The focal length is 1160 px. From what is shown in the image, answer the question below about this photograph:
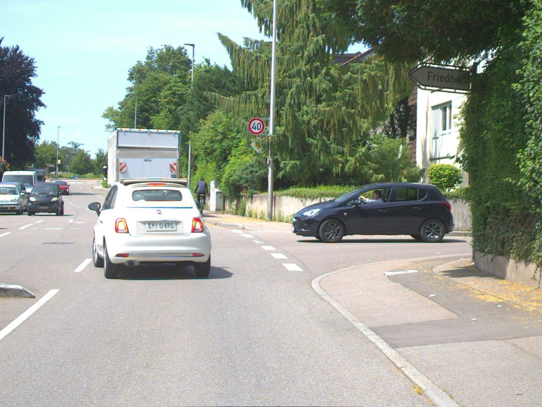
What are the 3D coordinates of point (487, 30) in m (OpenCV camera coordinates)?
(2.86, -2.27, 15.34)

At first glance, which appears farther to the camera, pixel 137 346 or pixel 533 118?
pixel 533 118

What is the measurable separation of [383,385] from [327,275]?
10.1 m

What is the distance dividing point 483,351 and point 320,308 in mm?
4126

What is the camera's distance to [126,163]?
46231 millimetres

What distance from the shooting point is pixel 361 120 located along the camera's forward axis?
41544 millimetres

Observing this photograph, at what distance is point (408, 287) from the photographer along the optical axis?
15502 mm

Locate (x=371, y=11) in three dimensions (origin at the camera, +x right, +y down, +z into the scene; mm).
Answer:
(1269, -2421, 14731)

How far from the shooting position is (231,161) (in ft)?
177

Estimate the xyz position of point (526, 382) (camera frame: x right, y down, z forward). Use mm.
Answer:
(1831, 1268, 8332)

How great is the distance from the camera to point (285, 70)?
45104mm

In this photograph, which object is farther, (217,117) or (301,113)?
(217,117)

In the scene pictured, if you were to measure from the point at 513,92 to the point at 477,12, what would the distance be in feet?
3.62

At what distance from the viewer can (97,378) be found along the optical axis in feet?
29.2

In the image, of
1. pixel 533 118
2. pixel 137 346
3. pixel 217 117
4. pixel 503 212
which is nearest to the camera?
pixel 137 346

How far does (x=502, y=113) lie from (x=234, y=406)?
8490 mm

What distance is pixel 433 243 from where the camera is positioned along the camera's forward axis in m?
28.5

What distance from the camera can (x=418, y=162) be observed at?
47677mm

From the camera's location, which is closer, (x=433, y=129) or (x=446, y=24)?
(x=446, y=24)

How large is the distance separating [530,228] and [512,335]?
4196 millimetres

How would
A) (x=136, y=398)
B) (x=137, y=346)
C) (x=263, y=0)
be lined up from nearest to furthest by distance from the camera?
(x=136, y=398)
(x=137, y=346)
(x=263, y=0)

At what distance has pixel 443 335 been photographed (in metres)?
11.0

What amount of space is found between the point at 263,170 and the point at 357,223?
18903mm
